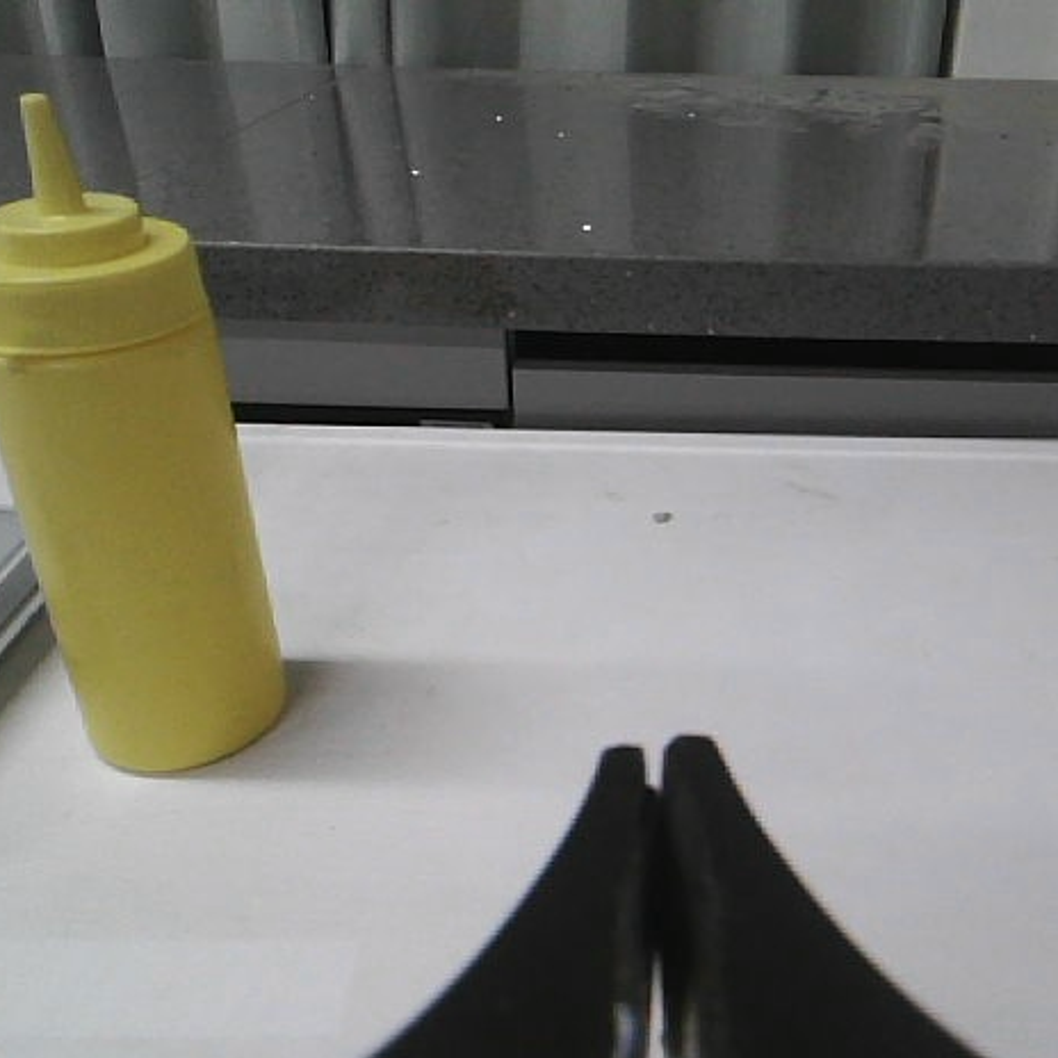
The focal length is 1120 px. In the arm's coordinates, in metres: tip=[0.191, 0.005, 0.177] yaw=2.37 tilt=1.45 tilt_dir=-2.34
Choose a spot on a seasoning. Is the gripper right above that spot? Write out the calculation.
Seasoning: pixel (117, 457)
Going straight down, the gripper lands: below the image
Offset right in the image ≈ -0.150 m
Offset up in the image ≈ 0.189 m
Image right, in the arm's axes = (cos(yaw), sin(yaw)) = (cos(2.37), sin(2.37)) = (-0.717, 0.697)
Image up, in the arm's axes = (-sin(yaw), cos(yaw)) = (-0.697, -0.717)
Move = offset right × image right + offset up × image up = -0.150 × (-0.717, 0.697) + 0.189 × (-0.697, -0.717) = (-0.024, -0.240) m
Goal = tip + move = (0.191, 0.005) + (-0.024, -0.240) = (0.167, -0.235) m
Length of the move = √((-0.024)² + (-0.240)²) = 0.241 m
Lined up (within 0.02 m)? 0.241 ≥ 0.02, so no
